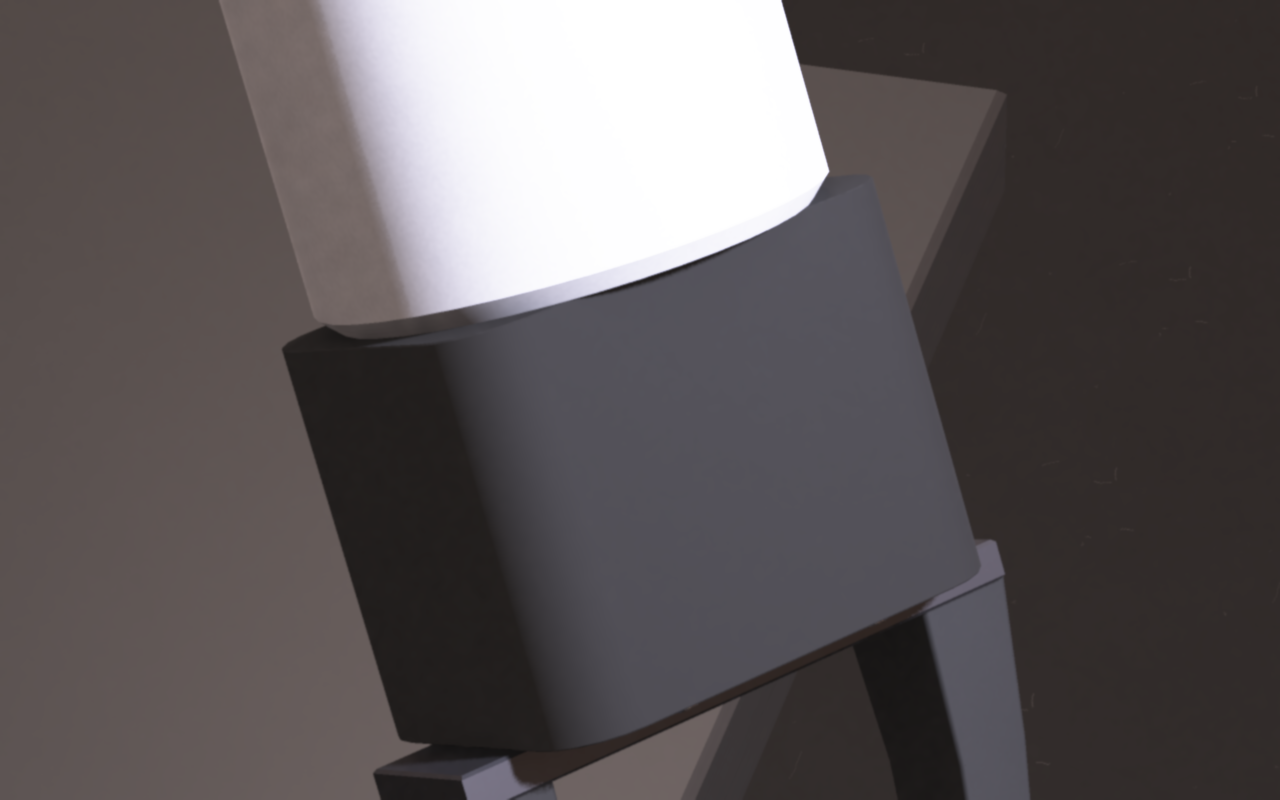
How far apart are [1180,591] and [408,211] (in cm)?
189.8

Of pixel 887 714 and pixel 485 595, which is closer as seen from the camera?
pixel 485 595

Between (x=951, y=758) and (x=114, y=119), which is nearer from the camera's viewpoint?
(x=951, y=758)

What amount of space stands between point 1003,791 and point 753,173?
0.364 feet

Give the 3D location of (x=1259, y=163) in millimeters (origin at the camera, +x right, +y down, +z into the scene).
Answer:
(343, -131, 2891)

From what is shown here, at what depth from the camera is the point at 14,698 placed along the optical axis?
101.5cm

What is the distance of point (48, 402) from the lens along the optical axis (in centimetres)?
109.9

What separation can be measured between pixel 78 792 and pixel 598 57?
13.42 inches

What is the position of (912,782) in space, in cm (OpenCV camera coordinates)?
(4.0, 5.6, 76.5)

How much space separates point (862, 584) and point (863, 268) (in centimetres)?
4.4

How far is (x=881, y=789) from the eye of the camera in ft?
8.012

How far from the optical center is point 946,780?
75.7 centimetres

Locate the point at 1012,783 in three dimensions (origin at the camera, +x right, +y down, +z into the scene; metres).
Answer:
(0.054, 0.056, 0.759)

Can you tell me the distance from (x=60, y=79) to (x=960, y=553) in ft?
1.702

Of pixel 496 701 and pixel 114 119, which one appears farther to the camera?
pixel 114 119

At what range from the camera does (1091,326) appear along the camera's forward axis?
276.0cm

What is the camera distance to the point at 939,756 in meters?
0.757

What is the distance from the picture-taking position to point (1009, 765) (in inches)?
29.86

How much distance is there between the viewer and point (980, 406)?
270.1cm

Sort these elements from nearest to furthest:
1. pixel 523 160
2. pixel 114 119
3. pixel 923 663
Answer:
pixel 523 160, pixel 923 663, pixel 114 119

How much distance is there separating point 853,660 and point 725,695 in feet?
5.909

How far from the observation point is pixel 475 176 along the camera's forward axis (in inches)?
27.16

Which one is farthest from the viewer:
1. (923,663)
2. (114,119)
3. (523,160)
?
(114,119)
